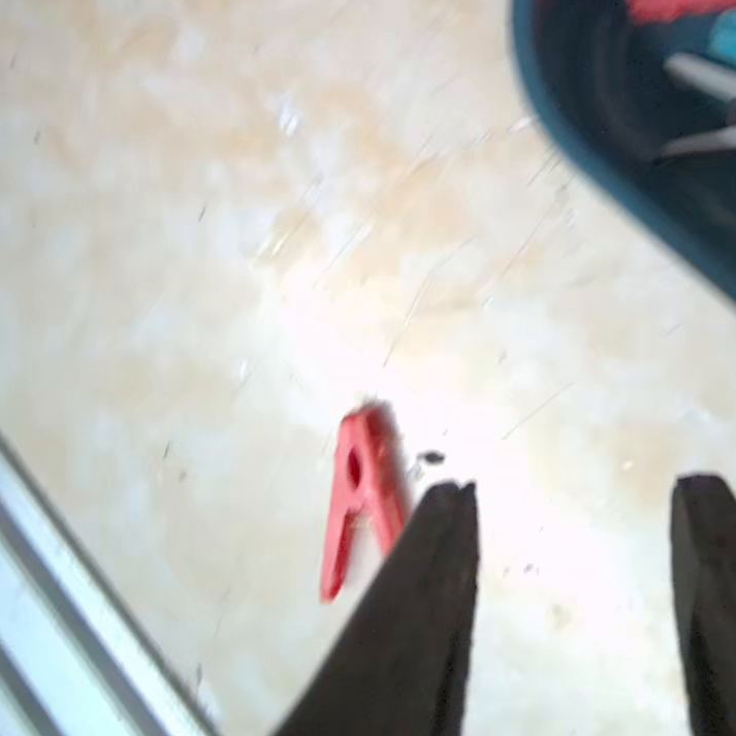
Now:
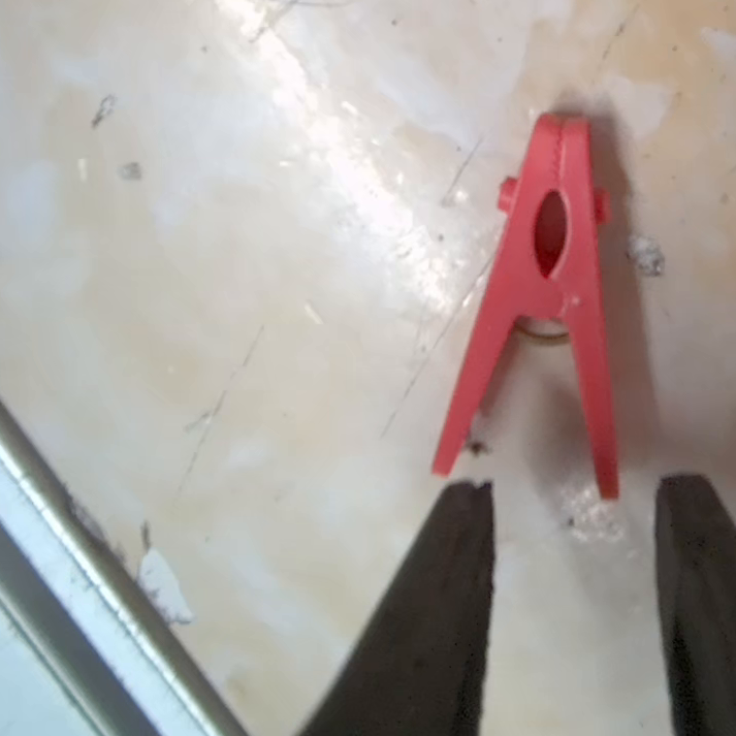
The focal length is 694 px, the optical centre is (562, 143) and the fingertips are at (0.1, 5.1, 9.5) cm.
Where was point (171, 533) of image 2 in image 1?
[212, 668]
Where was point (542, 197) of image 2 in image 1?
[348, 452]
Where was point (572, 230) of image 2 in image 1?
[360, 465]
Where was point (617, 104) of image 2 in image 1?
[384, 397]
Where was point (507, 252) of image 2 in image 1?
[337, 482]
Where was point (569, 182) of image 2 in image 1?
[359, 442]
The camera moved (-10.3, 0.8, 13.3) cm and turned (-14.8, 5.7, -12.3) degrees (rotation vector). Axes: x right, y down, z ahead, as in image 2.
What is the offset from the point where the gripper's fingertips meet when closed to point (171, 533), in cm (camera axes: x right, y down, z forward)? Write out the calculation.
Same point in image 1: (212, 668)
Lens distortion: small, but non-square pixels can throw off triangulation
Estimated depth: about 12.3 cm
Right of the camera: about -7.0 cm
Down from the camera: about 6.5 cm
From the fingertips = (right, down, depth) - fingertips = (-7.0, 6.5, 12.3) - (0.1, 5.1, 9.5) = (-7.1, 1.4, 2.8) cm
Between the fingers? no
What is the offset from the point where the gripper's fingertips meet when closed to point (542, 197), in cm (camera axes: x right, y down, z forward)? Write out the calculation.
Same point in image 1: (348, 452)
Lens distortion: small
Corrected for the turn = (348, 452) rotated by (14.8, -5.7, 12.3) degrees = (246, 207)
Parallax in x = 246 - 542 = -296 px
Pixels from centre = 246 - 562 = -316 px
Depth = (focal length * move right - pixels from centre * move ahead) / parallax = (694 * (-10.3) - (-316) * 13.3) / (-296) = (-7148.2 - (-4202.8)) / (-296) = -2945.4 / (-296) = 10.0 cm
Right of the camera = (x - centre x) * depth / focal length = (542 - 562) * 10.0 / 694 = -0.3 cm
Down from the camera = (y - centre y) * depth / focal length = (197 - 143) * 10.0 / 694 = 0.8 cm
From the fingertips = (right, down, depth) - fingertips = (-0.3, 0.8, 10.0) - (0.1, 5.1, 9.5) = (-0.4, -4.3, 0.5) cm
Between the fingers? no
